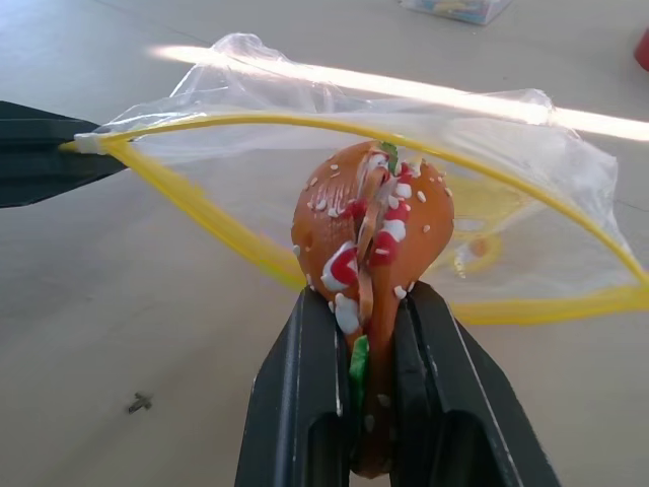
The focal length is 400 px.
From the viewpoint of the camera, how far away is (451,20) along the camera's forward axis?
0.37 meters

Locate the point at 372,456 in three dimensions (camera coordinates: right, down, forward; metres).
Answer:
(0.009, 0.034, 0.064)

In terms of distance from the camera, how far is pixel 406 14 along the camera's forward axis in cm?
38.0

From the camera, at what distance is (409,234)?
75 millimetres

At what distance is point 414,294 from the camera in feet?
0.25

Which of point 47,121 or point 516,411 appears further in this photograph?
point 47,121

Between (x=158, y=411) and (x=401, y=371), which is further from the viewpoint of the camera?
(x=158, y=411)

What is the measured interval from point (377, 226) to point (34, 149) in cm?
12.7

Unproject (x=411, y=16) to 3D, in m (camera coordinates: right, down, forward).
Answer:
(0.087, -0.220, 0.375)

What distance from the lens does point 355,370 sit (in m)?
0.06

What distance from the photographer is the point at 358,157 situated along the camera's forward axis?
86 millimetres

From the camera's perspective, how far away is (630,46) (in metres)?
0.33

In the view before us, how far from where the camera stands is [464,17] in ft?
1.18

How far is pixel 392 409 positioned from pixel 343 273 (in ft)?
0.08

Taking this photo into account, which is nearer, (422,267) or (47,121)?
(422,267)

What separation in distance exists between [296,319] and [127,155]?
9.2 cm

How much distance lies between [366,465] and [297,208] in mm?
53

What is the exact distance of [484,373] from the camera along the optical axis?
0.200 feet

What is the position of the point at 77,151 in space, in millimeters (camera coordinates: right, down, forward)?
(-84, -33, 136)

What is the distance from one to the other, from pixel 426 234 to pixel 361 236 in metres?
0.01
